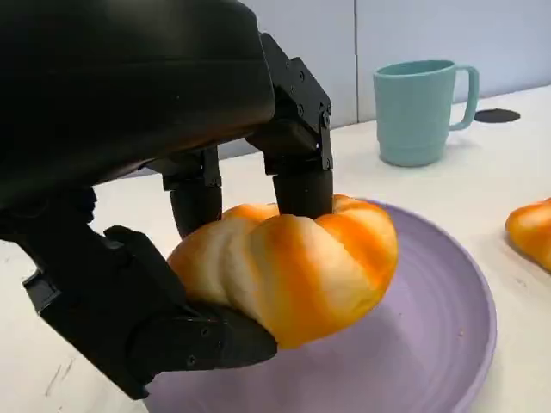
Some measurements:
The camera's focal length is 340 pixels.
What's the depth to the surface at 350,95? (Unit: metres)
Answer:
Close to 0.506 metres.
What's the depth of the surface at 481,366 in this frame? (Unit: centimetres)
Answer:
The surface at 481,366 sits about 14.4 centimetres away.
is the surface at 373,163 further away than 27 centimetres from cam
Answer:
Yes
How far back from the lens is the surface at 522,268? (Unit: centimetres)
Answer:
Estimated at 22.6 centimetres.
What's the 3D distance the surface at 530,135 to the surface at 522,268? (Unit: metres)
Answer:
Just about 0.262 metres.
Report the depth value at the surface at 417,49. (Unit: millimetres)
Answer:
485 millimetres, roughly.
